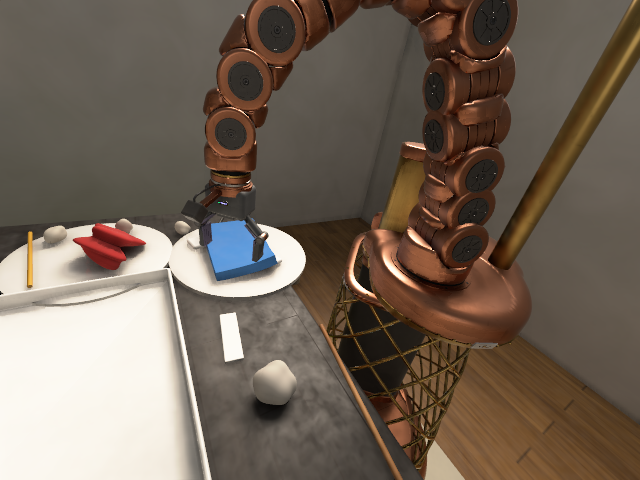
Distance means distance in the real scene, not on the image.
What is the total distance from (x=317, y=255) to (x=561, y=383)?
5.851 feet

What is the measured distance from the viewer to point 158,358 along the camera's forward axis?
1.888ft

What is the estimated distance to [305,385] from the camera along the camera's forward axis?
582mm

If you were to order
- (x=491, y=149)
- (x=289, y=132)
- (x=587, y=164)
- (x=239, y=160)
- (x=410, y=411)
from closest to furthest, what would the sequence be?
(x=239, y=160) → (x=491, y=149) → (x=410, y=411) → (x=587, y=164) → (x=289, y=132)

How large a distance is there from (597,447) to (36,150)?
3.34 metres

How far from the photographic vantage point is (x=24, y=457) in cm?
41.0

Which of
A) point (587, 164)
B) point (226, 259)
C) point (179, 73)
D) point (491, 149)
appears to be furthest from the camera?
point (179, 73)

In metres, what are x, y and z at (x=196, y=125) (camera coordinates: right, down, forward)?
(-0.858, -0.795, 1.905)

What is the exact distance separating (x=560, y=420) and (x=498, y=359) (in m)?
0.37

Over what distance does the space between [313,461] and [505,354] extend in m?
1.78

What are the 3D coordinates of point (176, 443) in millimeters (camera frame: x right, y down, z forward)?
(-238, 338, 455)

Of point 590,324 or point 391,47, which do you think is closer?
point 590,324

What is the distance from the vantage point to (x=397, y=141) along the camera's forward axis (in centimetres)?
260.5

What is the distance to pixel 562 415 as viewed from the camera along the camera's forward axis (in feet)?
4.74

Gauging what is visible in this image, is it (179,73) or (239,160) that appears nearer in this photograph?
(239,160)

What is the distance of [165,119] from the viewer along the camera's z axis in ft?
5.90

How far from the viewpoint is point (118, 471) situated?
41.4cm

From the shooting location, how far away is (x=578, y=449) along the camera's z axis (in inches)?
51.34

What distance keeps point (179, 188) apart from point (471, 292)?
6.836 feet

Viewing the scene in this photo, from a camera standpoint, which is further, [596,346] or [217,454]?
[596,346]

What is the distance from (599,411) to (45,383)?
236.2cm

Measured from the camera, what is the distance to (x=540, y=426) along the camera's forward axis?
1372 millimetres

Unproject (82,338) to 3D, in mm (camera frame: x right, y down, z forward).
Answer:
(-507, 210, 586)
